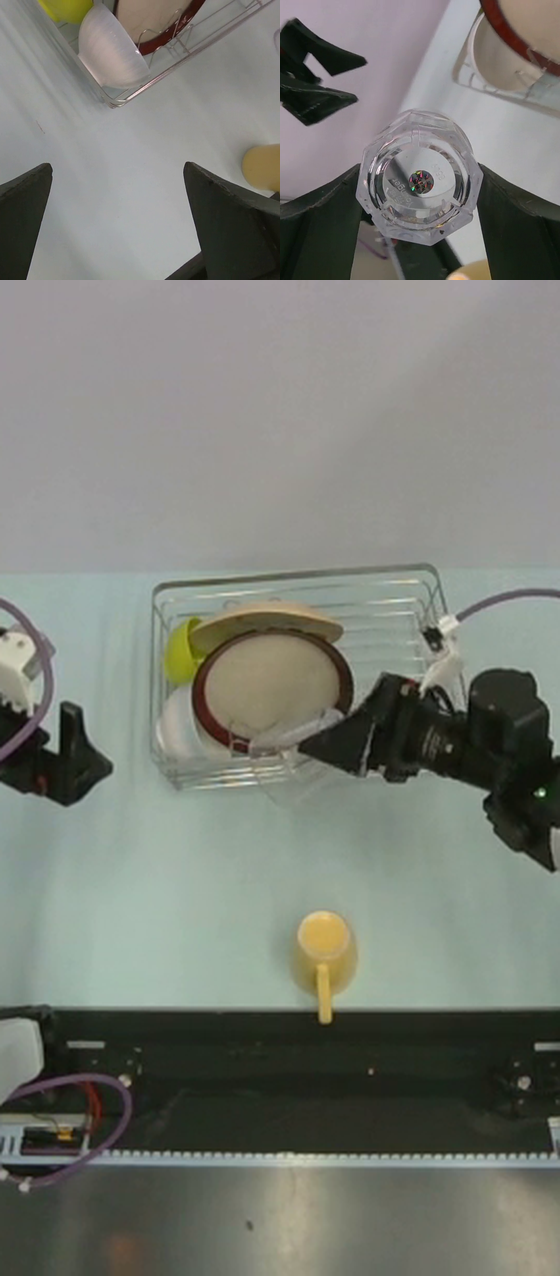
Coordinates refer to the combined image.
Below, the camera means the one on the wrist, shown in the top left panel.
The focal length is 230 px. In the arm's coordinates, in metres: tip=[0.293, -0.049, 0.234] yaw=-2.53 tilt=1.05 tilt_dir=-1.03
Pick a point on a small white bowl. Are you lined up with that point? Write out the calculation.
Small white bowl: at (109, 55)
Spot straight below the gripper: (101, 175)
Gap right in the image ≈ 0.002 m
Gap up in the image ≈ 0.134 m
Image right, in the arm's axes = (cos(yaw), sin(yaw)) = (cos(-2.53), sin(-2.53)) = (-0.819, -0.574)
Image up, in the arm's axes = (-sin(yaw), cos(yaw)) = (0.574, -0.819)
Move = gap right × image right + gap up × image up = 0.002 × (-0.819, -0.574) + 0.134 × (0.574, -0.819) = (0.075, -0.111) m
Goal = tip + move = (0.293, -0.049) + (0.075, -0.111) = (0.368, -0.160) m
Length of the move = √(0.075² + (-0.111)²) = 0.134 m
Lined up (within 0.02 m)? 0.134 ≥ 0.02, so no
